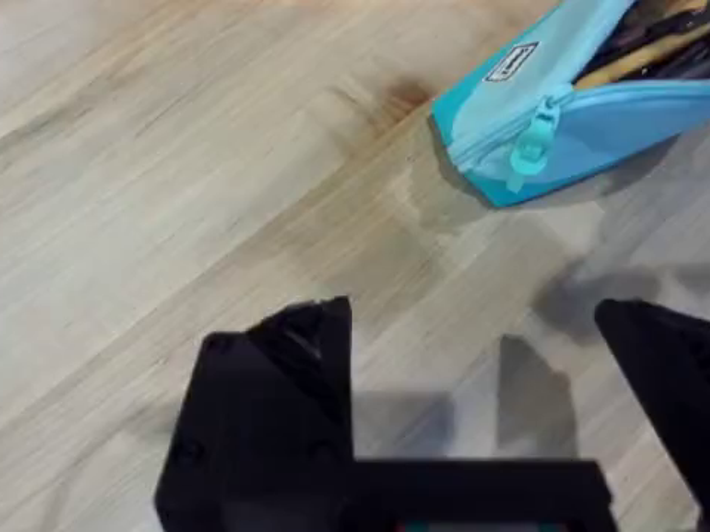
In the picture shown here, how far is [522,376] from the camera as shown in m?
0.303

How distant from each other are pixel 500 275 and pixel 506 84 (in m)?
0.107

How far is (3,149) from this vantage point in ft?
1.015

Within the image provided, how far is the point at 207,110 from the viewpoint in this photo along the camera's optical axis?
0.328 m

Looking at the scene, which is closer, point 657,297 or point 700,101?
point 700,101

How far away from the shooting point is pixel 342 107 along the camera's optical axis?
338 millimetres

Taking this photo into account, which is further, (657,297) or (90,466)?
(657,297)

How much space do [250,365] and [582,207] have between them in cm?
25.8

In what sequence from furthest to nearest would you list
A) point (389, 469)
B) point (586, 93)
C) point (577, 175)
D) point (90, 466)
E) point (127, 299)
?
point (577, 175) > point (127, 299) > point (90, 466) > point (586, 93) > point (389, 469)

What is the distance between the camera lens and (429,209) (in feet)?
1.066

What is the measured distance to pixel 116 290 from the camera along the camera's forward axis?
294mm

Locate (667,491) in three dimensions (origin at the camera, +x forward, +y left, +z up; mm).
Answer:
(294, -171, -123)

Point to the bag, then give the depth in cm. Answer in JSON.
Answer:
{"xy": [595, 102], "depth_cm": 24.9}

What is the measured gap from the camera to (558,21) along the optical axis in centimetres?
30.0

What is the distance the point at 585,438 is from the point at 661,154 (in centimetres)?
19.0

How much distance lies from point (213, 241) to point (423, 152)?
13.8 cm

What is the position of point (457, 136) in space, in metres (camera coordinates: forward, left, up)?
(0.297, -0.057, 0.071)

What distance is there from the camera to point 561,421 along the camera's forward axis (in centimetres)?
29.8
